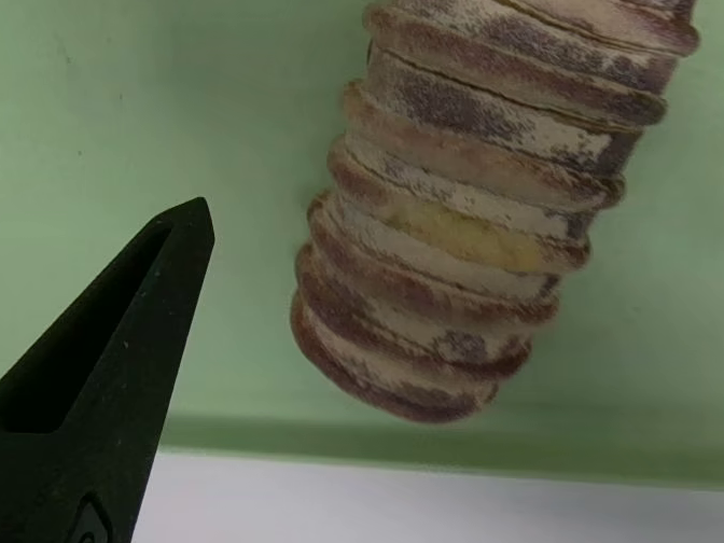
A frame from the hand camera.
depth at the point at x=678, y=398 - 19.3 centimetres
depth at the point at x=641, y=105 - 13.6 centimetres
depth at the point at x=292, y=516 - 25.1 centimetres
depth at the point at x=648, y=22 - 12.8 centimetres
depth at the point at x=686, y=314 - 18.4 centimetres
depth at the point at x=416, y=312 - 15.8 centimetres
